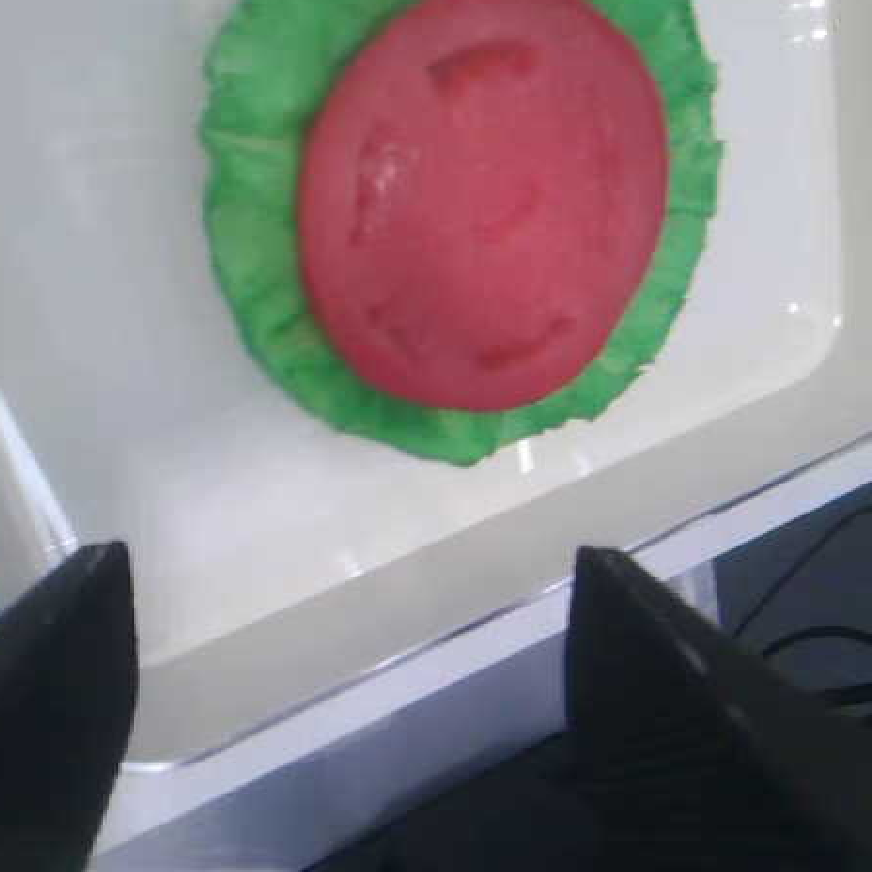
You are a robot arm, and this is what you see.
The left-right offset of the tomato slice at (483,188) with respect to the end effector is 26 mm to the right.
Looking down the gripper's axis, the fingertips are behind the tomato slice at (483,188) by 78 mm.
For the arm to point straight at the tomato slice at (483,188), its up/down shift in the gripper's own frame is 35 mm up.
